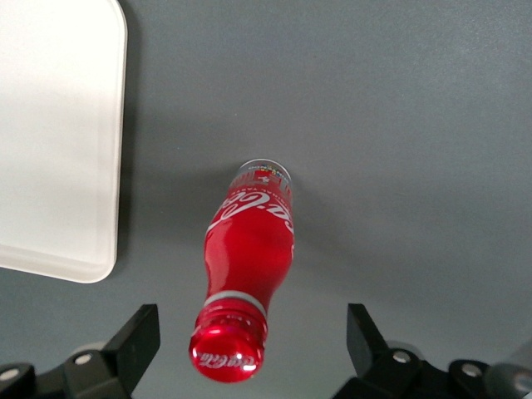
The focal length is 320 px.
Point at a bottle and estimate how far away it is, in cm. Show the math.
Location: (248, 248)
Edges: (205, 265), (284, 276)
Span in the image = √((284 − 205)² + (276 − 265)²) = 80 px
Actual span ≈ 3.9 cm
Depth = focal length × actual span ÷ span in the image = 320 × 3.9 ÷ 80 = 15.6 cm
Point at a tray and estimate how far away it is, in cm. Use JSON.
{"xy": [63, 46], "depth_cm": 24.6}
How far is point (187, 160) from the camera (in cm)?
27.9
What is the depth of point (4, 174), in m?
0.29
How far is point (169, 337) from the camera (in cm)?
35.6
